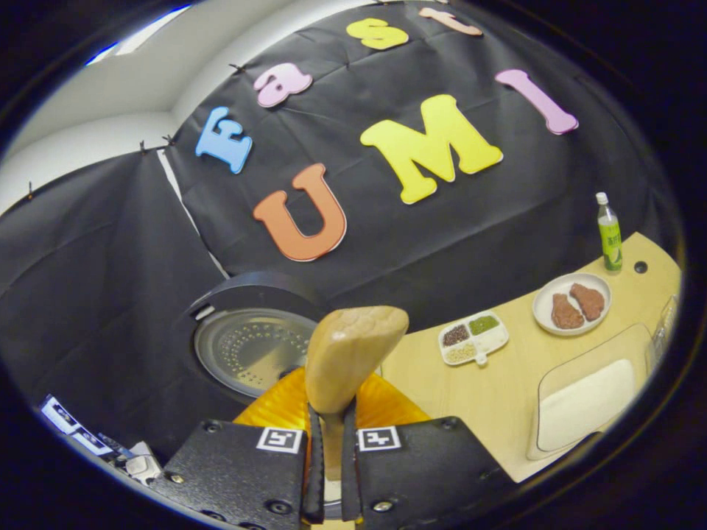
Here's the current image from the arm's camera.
What is the true 3D distance from the spot at (x=508, y=333) to the spot at (x=177, y=412)?
about 1.054 m
Does the spot at (x=443, y=104) fall at a range of less than 0.4 m from the camera?
no
Which is the more faraway one, the spot at (x=177, y=412) or the spot at (x=508, y=333)?
the spot at (x=177, y=412)
does the camera sit more than 0.3 m from the spot at (x=462, y=206)
yes
Check if the spot at (x=188, y=113) is closer to camera than the spot at (x=389, y=140).
no
Find the depth of the spot at (x=428, y=277).
about 0.681 m
